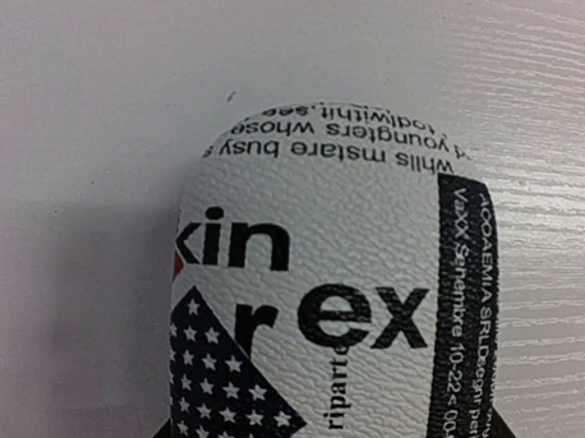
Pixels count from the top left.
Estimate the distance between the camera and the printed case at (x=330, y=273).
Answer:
About 2.6 inches
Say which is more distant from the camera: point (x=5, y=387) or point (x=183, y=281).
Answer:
Point (x=5, y=387)
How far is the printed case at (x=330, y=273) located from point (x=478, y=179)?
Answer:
About 1.3 inches
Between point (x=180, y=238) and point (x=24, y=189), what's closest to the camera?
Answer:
Point (x=180, y=238)
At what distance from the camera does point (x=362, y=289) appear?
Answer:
About 2.6 inches
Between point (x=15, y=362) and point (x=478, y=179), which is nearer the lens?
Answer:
Point (x=478, y=179)
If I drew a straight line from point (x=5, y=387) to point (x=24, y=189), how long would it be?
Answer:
About 2.4 inches
